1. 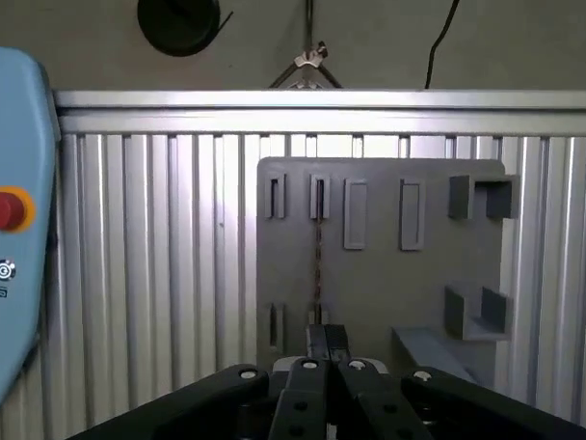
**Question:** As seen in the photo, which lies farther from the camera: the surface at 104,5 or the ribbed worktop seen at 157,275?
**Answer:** the surface at 104,5

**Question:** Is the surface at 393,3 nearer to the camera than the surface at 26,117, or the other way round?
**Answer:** the surface at 26,117

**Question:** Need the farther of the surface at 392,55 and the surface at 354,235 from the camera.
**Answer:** the surface at 392,55

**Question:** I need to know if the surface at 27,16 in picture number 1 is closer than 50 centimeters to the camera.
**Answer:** no

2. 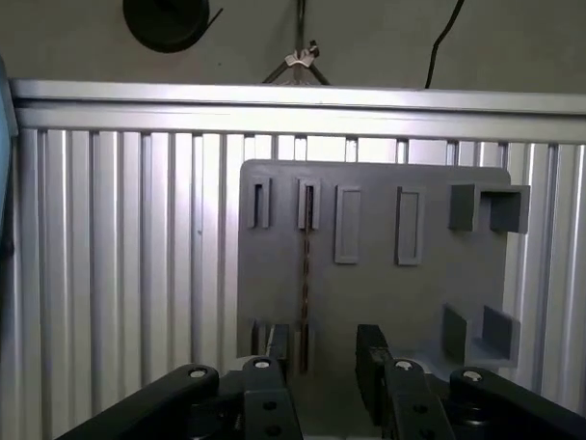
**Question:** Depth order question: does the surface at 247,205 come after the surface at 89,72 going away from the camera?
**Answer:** no

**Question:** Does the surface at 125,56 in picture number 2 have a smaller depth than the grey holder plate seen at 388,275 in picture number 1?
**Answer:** no

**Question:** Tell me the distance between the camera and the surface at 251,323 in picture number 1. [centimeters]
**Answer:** 33.4 centimeters

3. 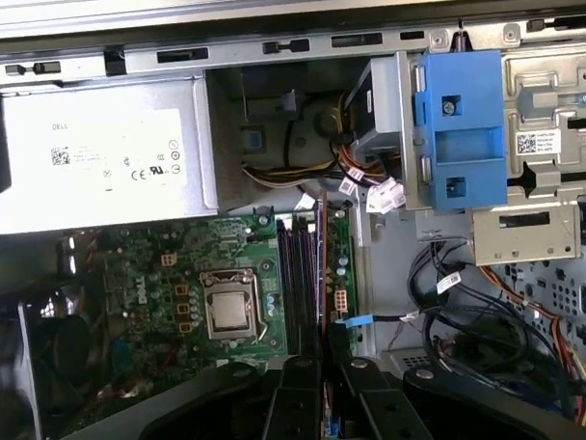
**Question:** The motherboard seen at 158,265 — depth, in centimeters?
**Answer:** 35.6 centimeters

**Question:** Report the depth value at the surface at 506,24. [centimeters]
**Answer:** 20.0 centimeters

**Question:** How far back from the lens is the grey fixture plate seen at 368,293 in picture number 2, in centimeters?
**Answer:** 29.2 centimeters

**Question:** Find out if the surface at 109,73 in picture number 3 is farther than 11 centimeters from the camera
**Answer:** yes

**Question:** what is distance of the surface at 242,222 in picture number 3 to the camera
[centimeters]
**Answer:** 35.9 centimeters

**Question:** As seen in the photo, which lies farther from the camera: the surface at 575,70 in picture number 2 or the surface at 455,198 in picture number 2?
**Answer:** the surface at 575,70 in picture number 2

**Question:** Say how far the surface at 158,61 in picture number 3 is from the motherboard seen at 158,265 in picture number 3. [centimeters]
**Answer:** 20.8 centimeters

